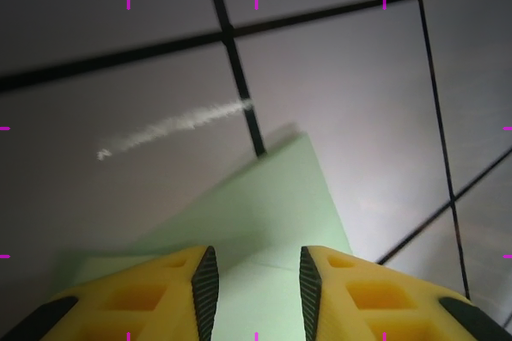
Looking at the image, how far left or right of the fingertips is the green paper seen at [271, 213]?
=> 0.5 cm to the right.
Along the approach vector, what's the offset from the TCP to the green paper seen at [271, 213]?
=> 1.6 cm.
